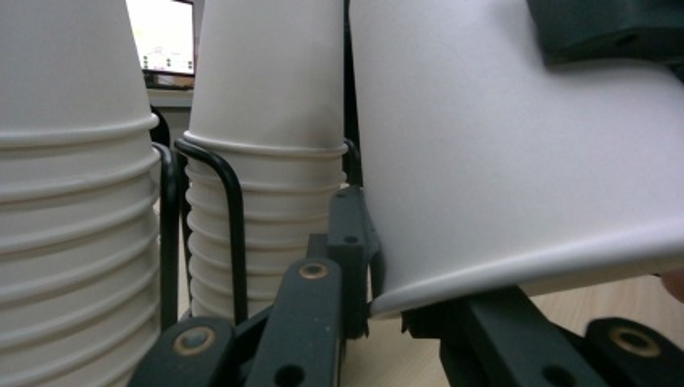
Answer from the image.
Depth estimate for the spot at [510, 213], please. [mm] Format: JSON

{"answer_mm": 63}

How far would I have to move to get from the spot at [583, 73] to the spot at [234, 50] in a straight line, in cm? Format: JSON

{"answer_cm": 13.4}

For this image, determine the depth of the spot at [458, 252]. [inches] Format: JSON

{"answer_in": 2.7}

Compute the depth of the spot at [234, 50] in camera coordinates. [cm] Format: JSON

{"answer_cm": 15.3}

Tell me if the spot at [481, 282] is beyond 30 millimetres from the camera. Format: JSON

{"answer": true}

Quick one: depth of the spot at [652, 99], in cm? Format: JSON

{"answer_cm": 6.1}

